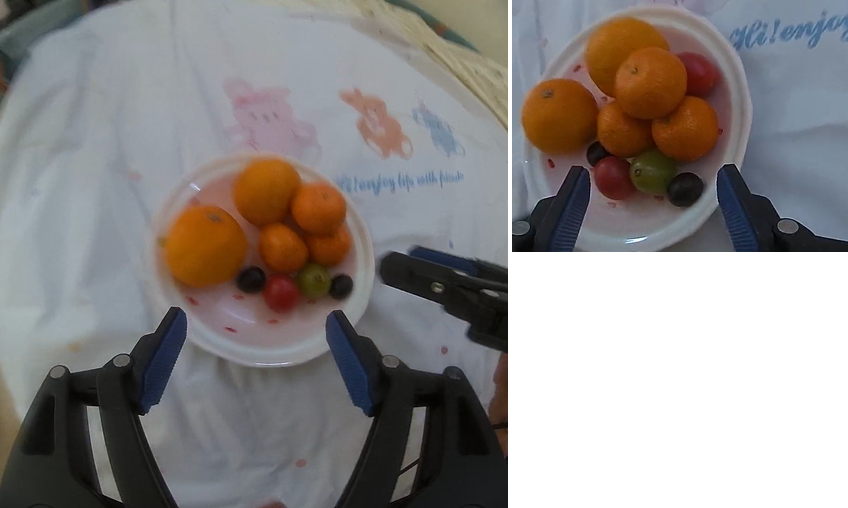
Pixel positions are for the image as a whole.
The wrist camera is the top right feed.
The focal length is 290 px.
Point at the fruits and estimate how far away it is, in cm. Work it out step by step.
Location: (651, 82)
Endpoints: (648, 119), (653, 46)
Apparent span = √((653 - 648)² + (119 - 46)²) = 73 px
Actual span ≈ 4.4 cm
Depth = focal length · actual span / apparent span = 290 · 4.4 / 73 = 17.5 cm
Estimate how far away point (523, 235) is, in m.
0.07
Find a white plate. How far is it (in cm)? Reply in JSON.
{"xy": [738, 87], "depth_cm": 17.6}
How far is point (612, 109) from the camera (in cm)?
19.8
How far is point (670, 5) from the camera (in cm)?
24.2
